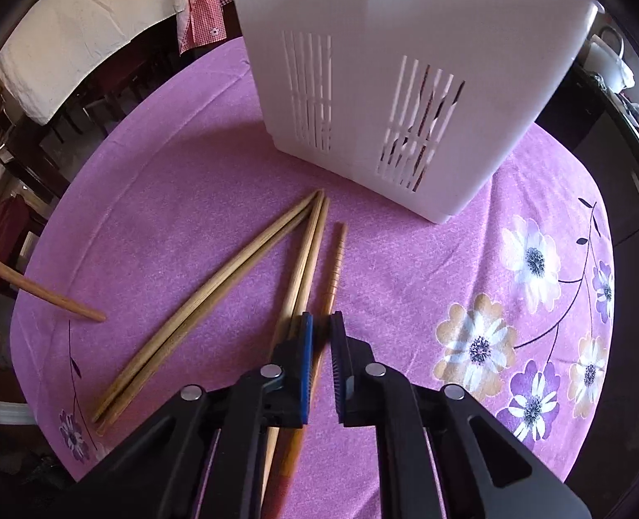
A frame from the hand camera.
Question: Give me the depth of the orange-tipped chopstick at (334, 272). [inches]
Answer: ~5.4 inches.

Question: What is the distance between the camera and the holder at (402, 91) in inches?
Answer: ~3.1 inches.

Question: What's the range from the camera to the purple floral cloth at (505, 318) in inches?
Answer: ~5.0 inches.

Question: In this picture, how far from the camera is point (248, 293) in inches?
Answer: ~5.3 inches.

